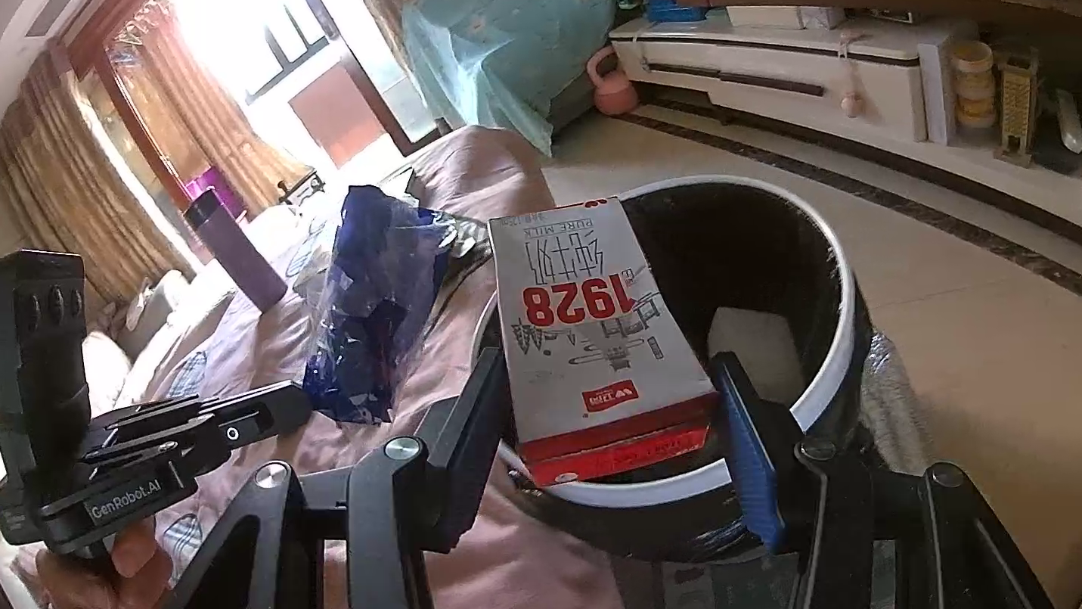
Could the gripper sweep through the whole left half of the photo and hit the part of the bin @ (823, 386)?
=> no
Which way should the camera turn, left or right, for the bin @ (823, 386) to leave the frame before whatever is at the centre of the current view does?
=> left
